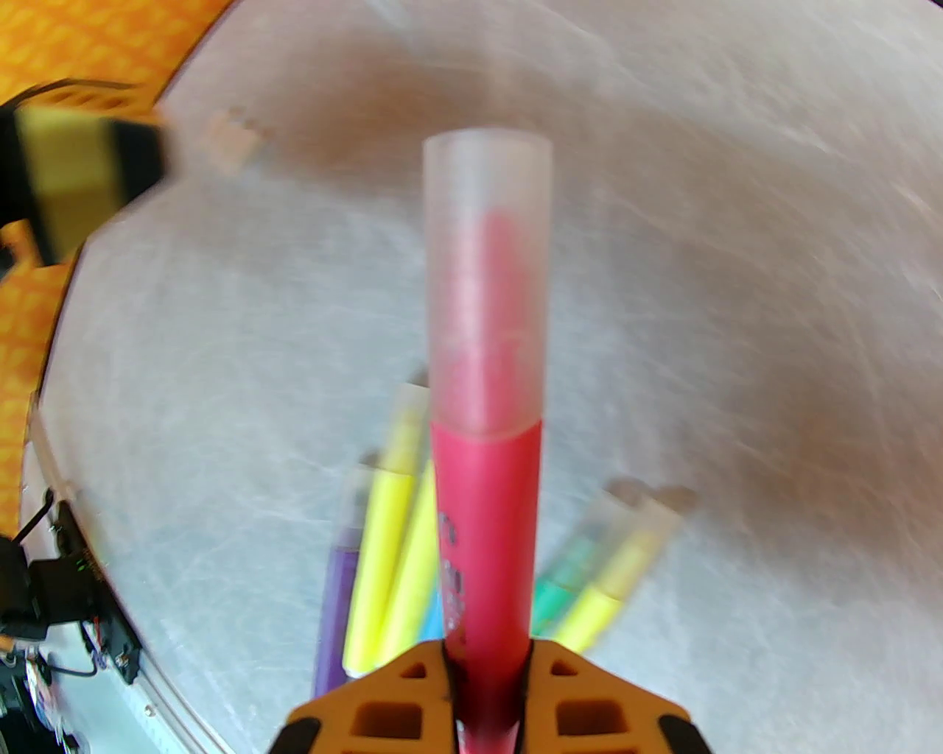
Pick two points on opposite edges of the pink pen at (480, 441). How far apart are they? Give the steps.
True size: about 1.4 cm
Endpoints: (432, 441), (540, 441)
Apparent size = 540 - 432 = 108 px
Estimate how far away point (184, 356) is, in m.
0.27
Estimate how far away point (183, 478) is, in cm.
26.3
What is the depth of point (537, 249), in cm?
5.9
